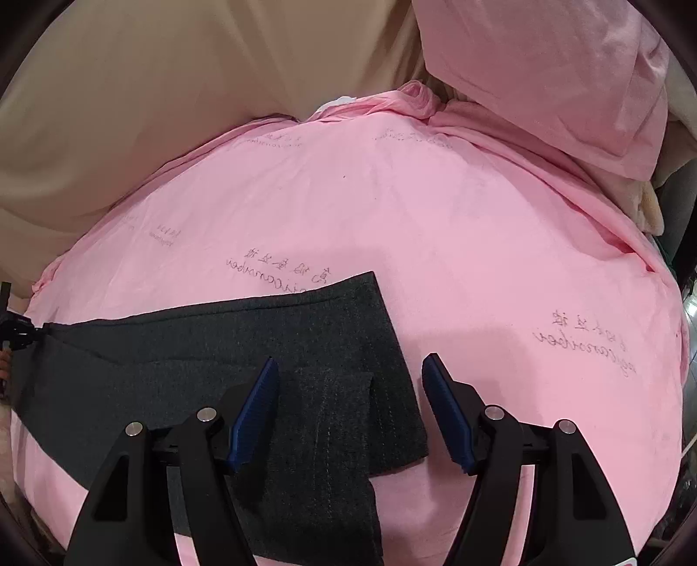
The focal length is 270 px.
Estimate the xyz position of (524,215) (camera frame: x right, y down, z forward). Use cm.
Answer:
(13.4, -6.0, 17.4)

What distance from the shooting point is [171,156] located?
14.97 inches

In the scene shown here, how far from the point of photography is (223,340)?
169 mm

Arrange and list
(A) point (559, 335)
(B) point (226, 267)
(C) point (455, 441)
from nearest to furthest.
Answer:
1. (C) point (455, 441)
2. (A) point (559, 335)
3. (B) point (226, 267)

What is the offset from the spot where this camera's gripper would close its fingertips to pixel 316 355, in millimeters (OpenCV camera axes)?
(-20, -2, 12)

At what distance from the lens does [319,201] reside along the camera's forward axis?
22.6 cm

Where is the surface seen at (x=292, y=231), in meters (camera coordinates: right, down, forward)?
(-0.048, -0.049, 0.211)

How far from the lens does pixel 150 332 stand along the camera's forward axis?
0.621 ft

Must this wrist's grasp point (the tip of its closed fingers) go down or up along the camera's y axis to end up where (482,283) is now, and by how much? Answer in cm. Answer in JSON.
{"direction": "up", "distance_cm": 4.1}

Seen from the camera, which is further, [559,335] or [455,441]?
[559,335]

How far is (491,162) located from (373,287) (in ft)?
0.659

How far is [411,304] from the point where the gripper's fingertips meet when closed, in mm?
47

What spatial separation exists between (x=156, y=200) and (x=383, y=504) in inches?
20.54

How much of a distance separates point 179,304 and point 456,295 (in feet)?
0.690

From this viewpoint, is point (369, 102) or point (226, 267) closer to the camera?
point (226, 267)

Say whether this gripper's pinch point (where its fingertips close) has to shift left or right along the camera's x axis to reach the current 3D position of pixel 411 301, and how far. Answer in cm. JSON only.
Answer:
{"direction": "right", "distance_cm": 3.2}

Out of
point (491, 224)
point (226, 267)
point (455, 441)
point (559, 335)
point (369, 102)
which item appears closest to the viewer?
point (455, 441)

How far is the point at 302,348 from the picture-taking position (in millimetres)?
146

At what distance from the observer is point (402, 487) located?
0.094 metres

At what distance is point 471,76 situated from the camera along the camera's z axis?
18.7cm

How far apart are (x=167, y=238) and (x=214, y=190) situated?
0.089 m

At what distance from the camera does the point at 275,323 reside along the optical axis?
6.31 inches

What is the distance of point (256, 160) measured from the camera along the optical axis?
32.3 centimetres

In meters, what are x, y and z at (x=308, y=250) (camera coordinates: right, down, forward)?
(-0.032, -0.029, 0.192)

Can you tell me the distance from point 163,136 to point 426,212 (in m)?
0.459

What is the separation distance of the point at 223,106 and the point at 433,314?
0.456m

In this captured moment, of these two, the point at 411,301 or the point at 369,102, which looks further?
the point at 369,102
